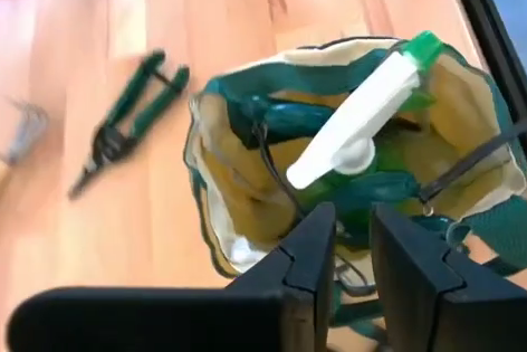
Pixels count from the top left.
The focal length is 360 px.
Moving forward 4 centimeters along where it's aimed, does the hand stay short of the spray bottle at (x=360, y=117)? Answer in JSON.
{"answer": true}
